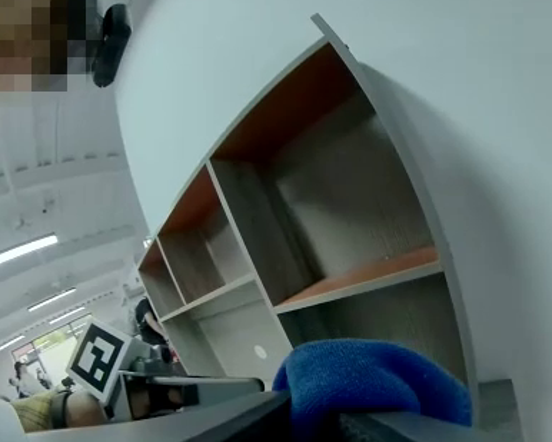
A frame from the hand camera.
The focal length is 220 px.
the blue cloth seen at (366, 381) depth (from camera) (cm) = 6.7
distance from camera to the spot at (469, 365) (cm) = 14.2
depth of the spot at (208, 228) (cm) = 62.1
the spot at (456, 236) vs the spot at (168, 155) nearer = spot at (456, 236)
